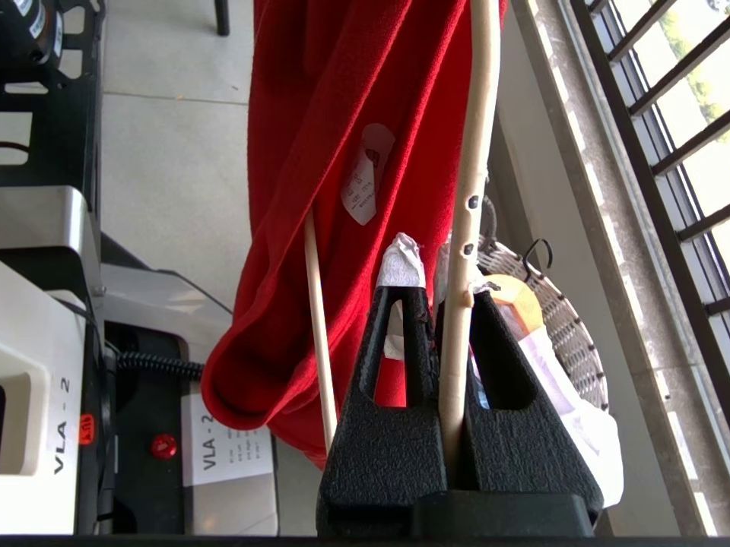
From the viewpoint of this photo, the point at (530,57) is 103.2 centimeters away.
The distance from the camera to the point at (52,274) comes out to 37.4 centimeters.
The estimated depth of the point at (77,359) from the camera is 35.8 centimeters.
The camera sees the point at (55,437) at a depth of 31.6 centimeters.
The distance separating the point at (52,274) and the point at (530,57) is roughly 99.3 centimeters.
Relative to the camera, the point at (614,313) sits at a depth of 81.3 centimeters.
The z-distance from the camera to the point at (534,36) is 102.0 centimeters.
